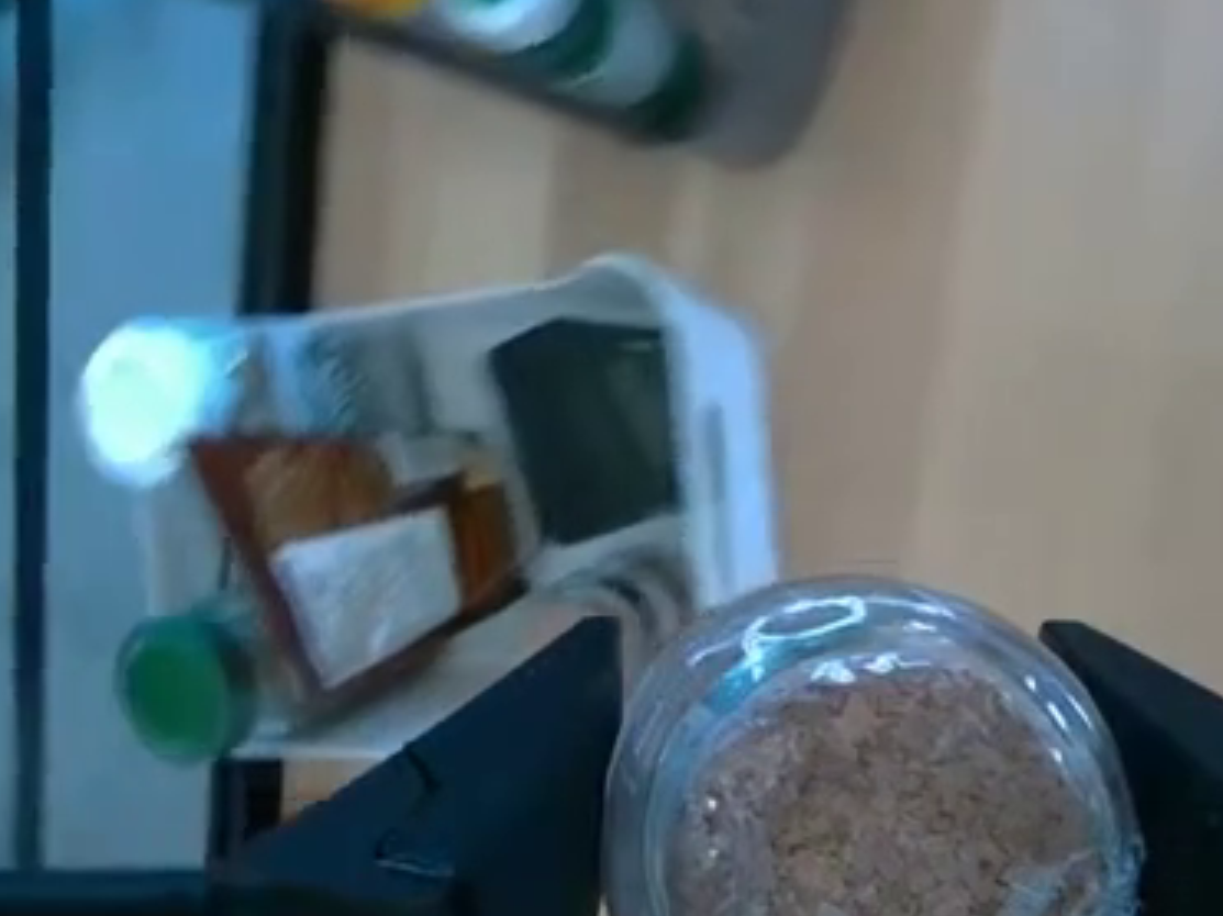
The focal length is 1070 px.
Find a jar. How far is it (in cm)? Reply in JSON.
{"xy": [868, 855], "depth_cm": 7.2}
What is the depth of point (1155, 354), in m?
0.31
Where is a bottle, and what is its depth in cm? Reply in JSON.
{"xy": [532, 4], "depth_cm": 26.1}
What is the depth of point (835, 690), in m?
0.07
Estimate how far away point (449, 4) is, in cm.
26.3
